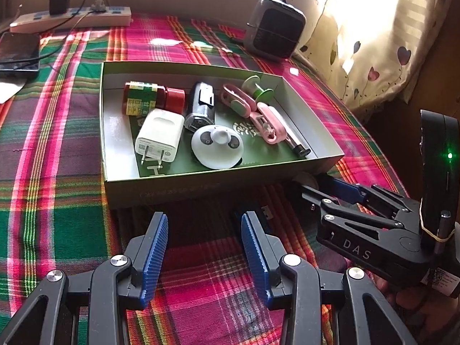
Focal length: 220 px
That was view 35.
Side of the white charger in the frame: left.
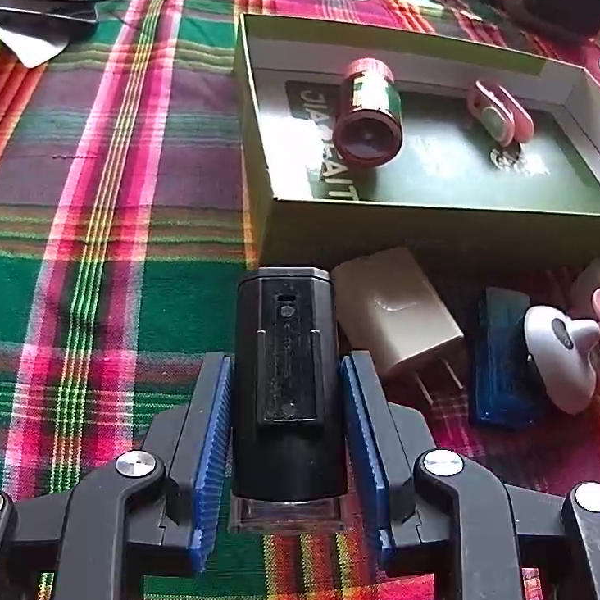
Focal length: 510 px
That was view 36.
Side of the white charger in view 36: right.
